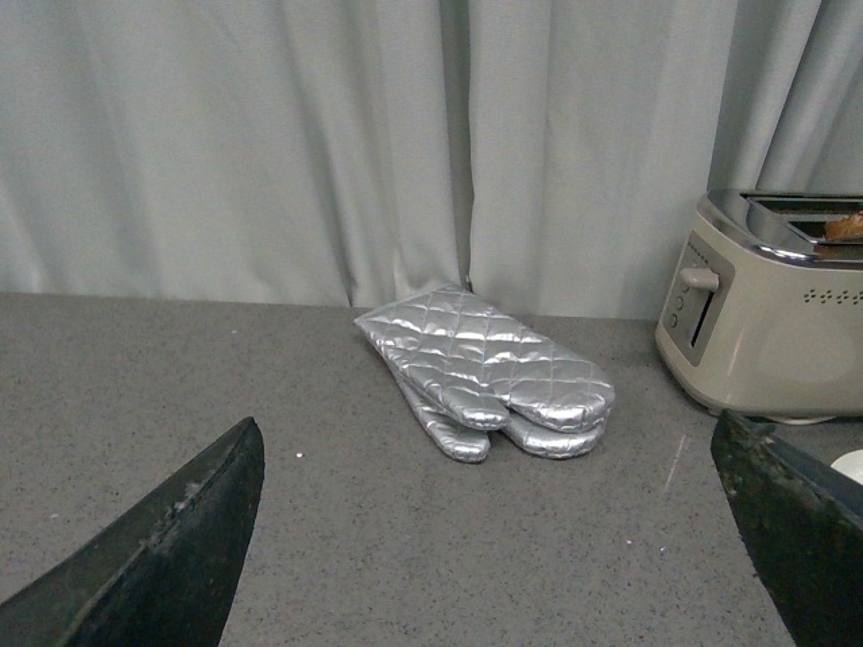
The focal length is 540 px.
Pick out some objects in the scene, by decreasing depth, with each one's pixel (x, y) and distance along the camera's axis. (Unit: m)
- white curtain: [556, 157], 0.582 m
- silver quilted oven mitt: [476, 365], 0.546 m
- bread slice: [850, 227], 0.500 m
- silver quilted oven mitt: [463, 444], 0.473 m
- white round object: [851, 464], 0.472 m
- cream toaster: [762, 313], 0.462 m

